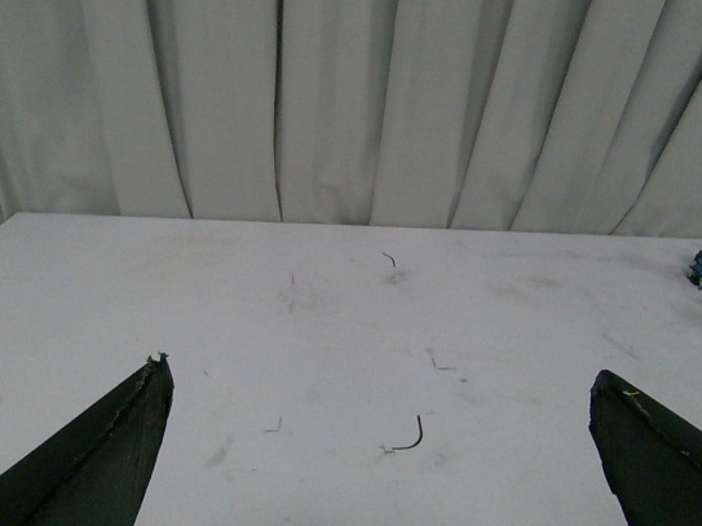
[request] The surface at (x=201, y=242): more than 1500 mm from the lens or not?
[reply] No.
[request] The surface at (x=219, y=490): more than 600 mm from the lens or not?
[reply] No.
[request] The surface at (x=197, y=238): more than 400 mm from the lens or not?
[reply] Yes.
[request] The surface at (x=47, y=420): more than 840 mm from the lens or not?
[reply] No.
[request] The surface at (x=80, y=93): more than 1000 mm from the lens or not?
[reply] No.
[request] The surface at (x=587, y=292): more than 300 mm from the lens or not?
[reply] Yes.
